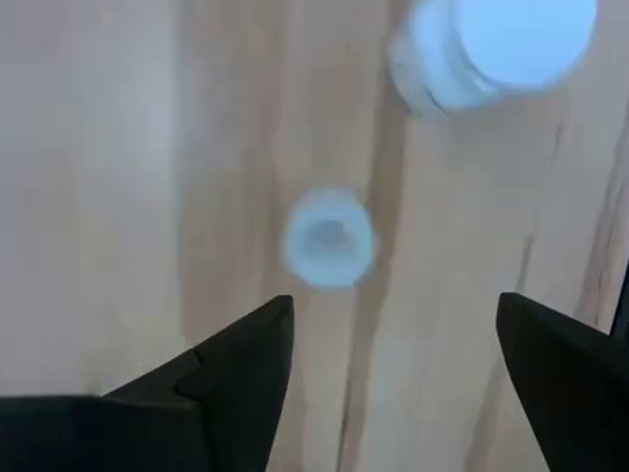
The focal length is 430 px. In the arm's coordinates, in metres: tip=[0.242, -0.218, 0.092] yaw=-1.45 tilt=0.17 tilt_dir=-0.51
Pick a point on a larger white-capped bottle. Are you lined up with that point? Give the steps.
Larger white-capped bottle: pixel (502, 42)
Going straight down, the gripper lands at: (357, 237)
Error right in the picture ≈ 0.030 m
Error up in the picture ≈ 0.069 m
Picture right, in the arm's axes = (cos(yaw), sin(yaw)) = (cos(-1.45), sin(-1.45)) = (0.121, -0.993)
Picture up, in the arm's axes = (-sin(yaw), cos(yaw)) = (0.993, 0.121)
Move = error right * picture right + error up * picture up = 0.030 * (0.121, -0.993) + 0.069 * (0.993, 0.121) = (0.072, -0.021) m
Goal = tip + move = (0.242, -0.218) + (0.072, -0.021) = (0.314, -0.239) m
Length of the move = sqrt(0.072^2 + (-0.021)^2) = 0.075 m
Lined up (within 0.02 m)? 0.075 >= 0.02, so no
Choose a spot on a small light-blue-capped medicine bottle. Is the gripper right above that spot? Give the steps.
Small light-blue-capped medicine bottle: pixel (325, 236)
Going straight down, the gripper lands at: (357, 237)
Error right in the picture ≈ -0.017 m
Error up in the picture ≈ 0.012 m
Picture right, in the arm's axes = (cos(yaw), sin(yaw)) = (cos(-1.45), sin(-1.45)) = (0.121, -0.993)
Picture up, in the arm's axes = (-sin(yaw), cos(yaw)) = (0.993, 0.121)
Move = error right * picture right + error up * picture up = -0.017 * (0.121, -0.993) + 0.012 * (0.993, 0.121) = (0.010, 0.018) m
Goal = tip + move = (0.242, -0.218) + (0.010, 0.018) = (0.252, -0.200) m
Length of the move = sqrt(0.010^2 + 0.018^2) = 0.021 m
Lined up (within 0.02 m)? 0.021 >= 0.02, so no
